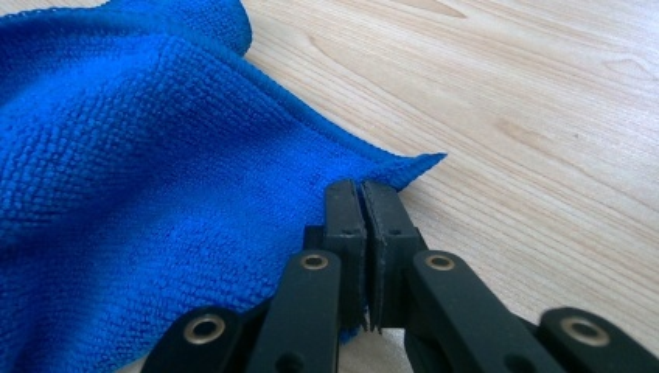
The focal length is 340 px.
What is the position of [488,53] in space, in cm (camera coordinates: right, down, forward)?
(7.2, -6.0, 15.1)

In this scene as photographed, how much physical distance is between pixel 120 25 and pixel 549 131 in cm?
15.4

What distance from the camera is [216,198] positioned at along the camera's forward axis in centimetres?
10.0

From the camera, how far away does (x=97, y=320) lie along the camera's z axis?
0.273ft

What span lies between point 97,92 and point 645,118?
19.2cm

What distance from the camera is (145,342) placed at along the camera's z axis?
0.080 m

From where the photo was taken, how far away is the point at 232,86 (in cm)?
9.8

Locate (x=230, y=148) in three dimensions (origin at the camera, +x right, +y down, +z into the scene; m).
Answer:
(-0.031, -0.012, 0.106)

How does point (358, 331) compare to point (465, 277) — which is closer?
point (465, 277)

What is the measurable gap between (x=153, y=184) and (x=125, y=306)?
0.112 ft

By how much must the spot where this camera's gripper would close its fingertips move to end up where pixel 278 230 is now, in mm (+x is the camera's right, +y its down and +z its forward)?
(-23, 6, -18)

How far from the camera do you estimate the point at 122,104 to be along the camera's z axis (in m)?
0.085

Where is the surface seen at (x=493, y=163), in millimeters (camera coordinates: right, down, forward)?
(62, -8, 126)

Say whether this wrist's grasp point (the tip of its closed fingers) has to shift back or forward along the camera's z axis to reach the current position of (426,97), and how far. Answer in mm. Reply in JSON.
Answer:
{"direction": "forward", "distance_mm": 28}

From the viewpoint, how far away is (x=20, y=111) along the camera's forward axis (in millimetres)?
83

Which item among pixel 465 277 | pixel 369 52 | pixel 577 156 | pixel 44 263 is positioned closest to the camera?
pixel 465 277

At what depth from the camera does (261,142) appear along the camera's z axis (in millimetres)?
110

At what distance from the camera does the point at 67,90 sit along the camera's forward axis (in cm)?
8.6

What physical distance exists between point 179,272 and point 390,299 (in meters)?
0.053

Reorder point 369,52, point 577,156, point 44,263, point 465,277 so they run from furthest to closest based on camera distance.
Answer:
point 369,52, point 577,156, point 44,263, point 465,277

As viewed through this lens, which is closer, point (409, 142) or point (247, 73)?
point (247, 73)

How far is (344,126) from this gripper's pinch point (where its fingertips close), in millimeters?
37

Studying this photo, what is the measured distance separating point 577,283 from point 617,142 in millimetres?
62

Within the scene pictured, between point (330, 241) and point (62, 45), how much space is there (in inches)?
3.91

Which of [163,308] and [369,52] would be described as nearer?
[163,308]

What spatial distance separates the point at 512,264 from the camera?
0.109 meters

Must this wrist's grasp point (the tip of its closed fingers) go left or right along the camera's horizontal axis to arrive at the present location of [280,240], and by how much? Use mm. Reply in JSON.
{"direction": "left", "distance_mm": 22}
